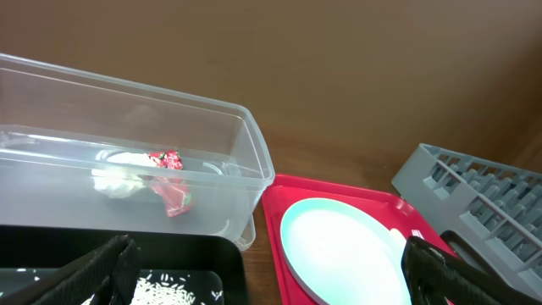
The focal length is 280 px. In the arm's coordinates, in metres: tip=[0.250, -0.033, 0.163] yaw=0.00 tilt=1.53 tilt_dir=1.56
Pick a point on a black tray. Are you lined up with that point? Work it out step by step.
Black tray: pixel (38, 248)
Where the gripper would land if it went straight down: below the image
Offset right in the image: about -0.147 m
Offset up in the image: about 0.088 m
Image right, in the arm's axes = (cos(yaw), sin(yaw)) = (cos(0.00), sin(0.00)) = (1.000, 0.000)
Image up, in the arm's axes = (-sin(yaw), cos(yaw)) = (0.000, 1.000)
Move = offset right * image right + offset up * image up = -0.147 * (1.000, 0.000) + 0.088 * (0.000, 1.000) = (-0.147, 0.088) m
New position = tip + move = (0.250, -0.033) + (-0.147, 0.088) = (0.103, 0.055) m
Distance to move = sqrt((-0.147)^2 + 0.088^2) = 0.171 m
Lined up (within 0.02 m)? 0.171 >= 0.02, so no
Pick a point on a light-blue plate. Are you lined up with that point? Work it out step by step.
Light-blue plate: pixel (343, 251)
Where the gripper would land if it went straight down: below the image
Offset right in the image: about 0.156 m
Offset up in the image: about 0.188 m
Image right, in the arm's axes = (cos(yaw), sin(yaw)) = (cos(0.00), sin(0.00)) = (1.000, 0.000)
Image up, in the arm's axes = (-sin(yaw), cos(yaw)) = (0.000, 1.000)
Move = offset right * image right + offset up * image up = 0.156 * (1.000, 0.000) + 0.188 * (0.000, 1.000) = (0.156, 0.188) m
New position = tip + move = (0.250, -0.033) + (0.156, 0.188) = (0.406, 0.155) m
Distance to move = sqrt(0.156^2 + 0.188^2) = 0.244 m
Lined up (within 0.02 m)? 0.244 >= 0.02, so no
